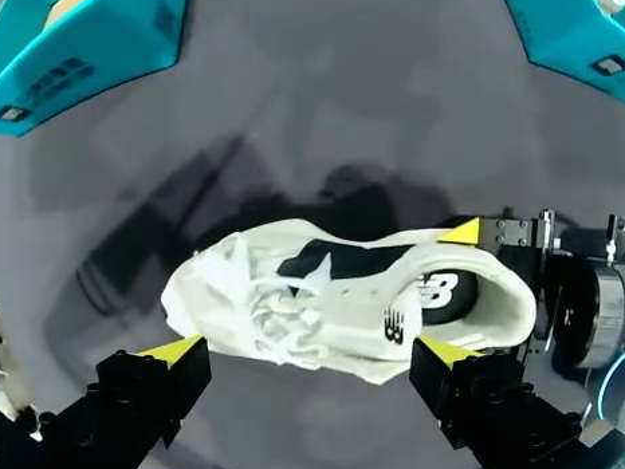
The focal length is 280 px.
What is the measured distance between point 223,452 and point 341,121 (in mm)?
435

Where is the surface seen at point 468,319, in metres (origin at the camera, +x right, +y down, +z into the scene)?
(0.132, 0.072, 0.206)

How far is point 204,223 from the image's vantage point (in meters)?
0.26

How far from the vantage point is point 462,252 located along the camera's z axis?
17.5 centimetres

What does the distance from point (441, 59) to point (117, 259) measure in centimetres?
41.3

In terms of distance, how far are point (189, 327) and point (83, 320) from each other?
0.784 feet

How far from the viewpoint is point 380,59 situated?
0.758 ft

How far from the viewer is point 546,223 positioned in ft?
0.54

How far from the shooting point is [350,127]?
0.24m

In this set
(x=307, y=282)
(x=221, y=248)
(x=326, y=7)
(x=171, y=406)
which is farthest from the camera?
(x=326, y=7)

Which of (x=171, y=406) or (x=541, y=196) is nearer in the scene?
(x=171, y=406)

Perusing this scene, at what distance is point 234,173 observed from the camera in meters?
0.25

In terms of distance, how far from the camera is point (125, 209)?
10.30 inches

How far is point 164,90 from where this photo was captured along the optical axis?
24.5 centimetres

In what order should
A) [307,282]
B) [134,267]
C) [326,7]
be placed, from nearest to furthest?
[307,282]
[326,7]
[134,267]

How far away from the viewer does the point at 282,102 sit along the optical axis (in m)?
0.24

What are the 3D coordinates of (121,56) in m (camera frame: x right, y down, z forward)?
(-0.190, -0.176, 0.192)

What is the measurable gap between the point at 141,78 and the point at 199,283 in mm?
245

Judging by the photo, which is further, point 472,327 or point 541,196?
point 541,196

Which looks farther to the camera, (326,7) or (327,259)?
(326,7)

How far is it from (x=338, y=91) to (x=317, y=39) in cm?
6.4

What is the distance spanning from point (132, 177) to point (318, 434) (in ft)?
1.20

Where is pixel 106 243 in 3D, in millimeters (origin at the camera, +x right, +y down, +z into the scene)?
(-240, 10, 268)
